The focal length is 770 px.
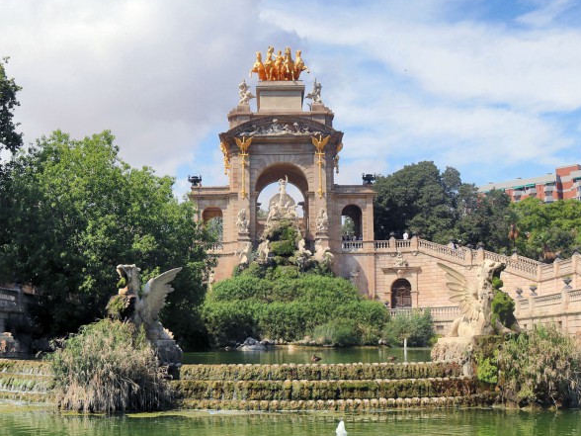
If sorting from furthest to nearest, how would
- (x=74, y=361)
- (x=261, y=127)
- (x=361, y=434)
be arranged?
(x=261, y=127) > (x=74, y=361) > (x=361, y=434)

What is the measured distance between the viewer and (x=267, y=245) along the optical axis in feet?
156

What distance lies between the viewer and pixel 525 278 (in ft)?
141

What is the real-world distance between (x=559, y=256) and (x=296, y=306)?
29.8 m

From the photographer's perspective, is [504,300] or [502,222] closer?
[504,300]

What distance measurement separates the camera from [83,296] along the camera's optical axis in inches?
1156

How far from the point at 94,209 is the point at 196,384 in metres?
15.3

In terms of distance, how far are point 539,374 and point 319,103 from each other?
40.6m

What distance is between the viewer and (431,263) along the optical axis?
50.8 metres

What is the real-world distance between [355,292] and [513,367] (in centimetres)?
2937

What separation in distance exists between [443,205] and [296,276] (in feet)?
62.2

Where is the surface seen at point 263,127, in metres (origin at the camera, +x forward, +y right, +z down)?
(52.22, -1.83, -6.13)

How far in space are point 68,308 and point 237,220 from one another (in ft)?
73.8

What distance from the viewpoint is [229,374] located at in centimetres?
1652

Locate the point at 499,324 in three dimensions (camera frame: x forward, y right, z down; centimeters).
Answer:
(1677, 453, 232)

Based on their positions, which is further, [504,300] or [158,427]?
[504,300]

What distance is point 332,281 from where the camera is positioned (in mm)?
44658

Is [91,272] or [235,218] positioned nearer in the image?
[91,272]

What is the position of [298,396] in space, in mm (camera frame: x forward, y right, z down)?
(15828, 173, 3676)

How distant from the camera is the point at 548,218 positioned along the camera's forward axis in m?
69.8

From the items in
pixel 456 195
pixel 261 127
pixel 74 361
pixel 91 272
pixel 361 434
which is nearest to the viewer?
pixel 361 434

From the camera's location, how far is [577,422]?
532 inches

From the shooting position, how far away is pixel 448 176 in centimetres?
6393
